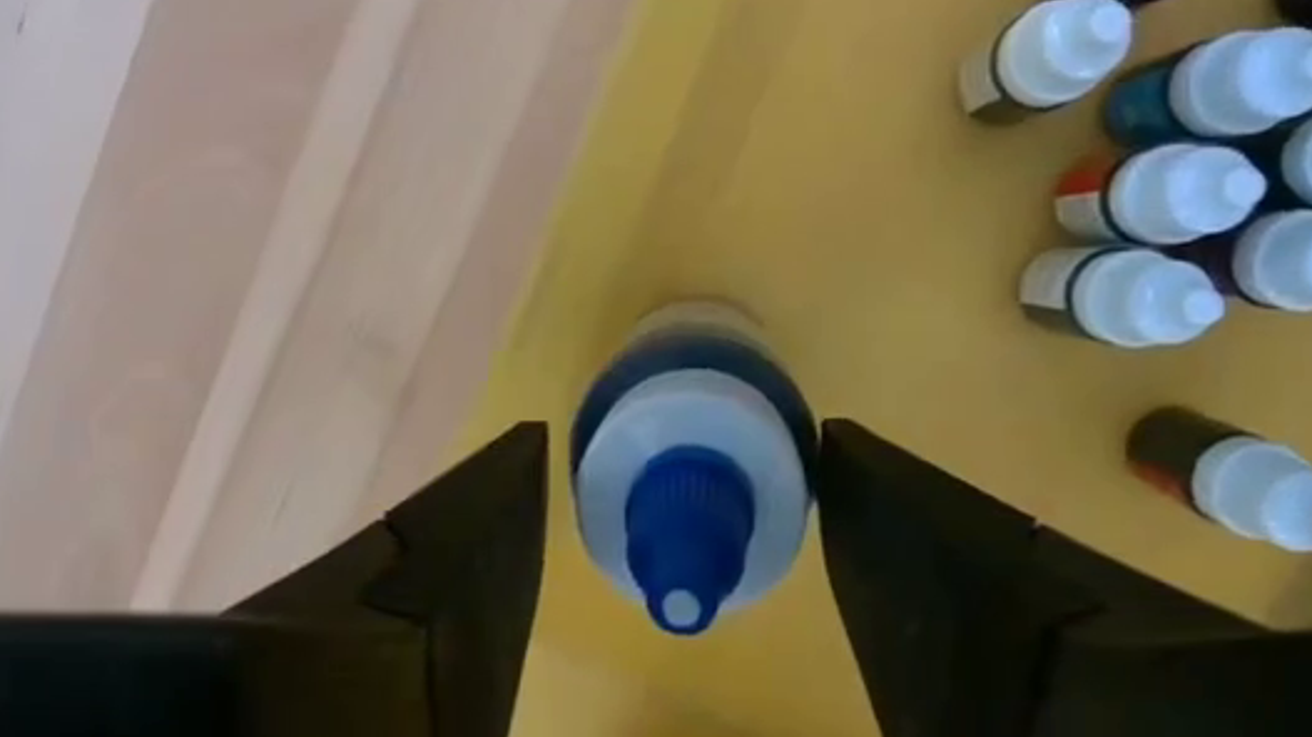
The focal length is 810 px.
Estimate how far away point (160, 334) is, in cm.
20.1
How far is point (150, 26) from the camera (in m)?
0.19
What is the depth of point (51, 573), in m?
0.21
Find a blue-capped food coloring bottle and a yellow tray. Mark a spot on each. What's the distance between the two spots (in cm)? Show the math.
Blue-capped food coloring bottle: at (688, 474), depth ≈ 8.3 cm
Yellow tray: at (857, 237), depth ≈ 18.6 cm
Gap in the image plane ≈ 6.0 cm
Depth gap = 18.6 − 8.3 = 10.3 cm
Total distance = √(gap in the image plane² + depth gap²) = √(6.0² + 10.3²) = 11.9 cm
